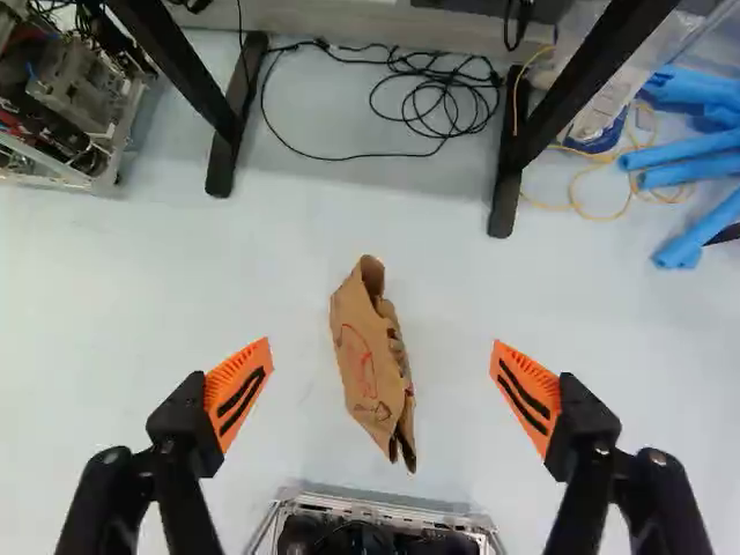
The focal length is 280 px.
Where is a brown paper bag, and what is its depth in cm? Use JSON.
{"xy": [363, 320], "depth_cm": 57.2}
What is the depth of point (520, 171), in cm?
81.8
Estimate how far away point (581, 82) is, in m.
0.502
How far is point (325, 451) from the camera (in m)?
0.784
